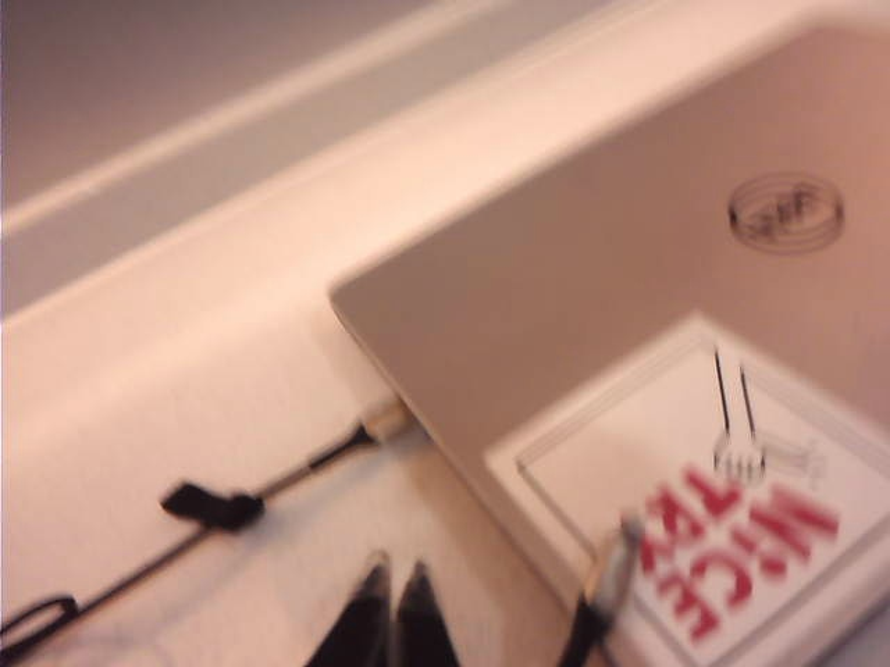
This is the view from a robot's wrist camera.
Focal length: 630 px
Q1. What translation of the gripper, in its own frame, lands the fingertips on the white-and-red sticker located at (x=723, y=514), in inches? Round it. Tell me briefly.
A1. Move 3 in right, 2 in down and 2 in forward.

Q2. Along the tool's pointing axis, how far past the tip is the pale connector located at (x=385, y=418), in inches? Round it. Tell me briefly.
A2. Estimated 5 in.

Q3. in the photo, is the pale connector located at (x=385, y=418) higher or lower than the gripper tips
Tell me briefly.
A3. In the photo, the pale connector located at (x=385, y=418) appears higher than the gripper tips.

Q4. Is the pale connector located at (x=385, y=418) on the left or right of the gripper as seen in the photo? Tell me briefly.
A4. My answer: left.

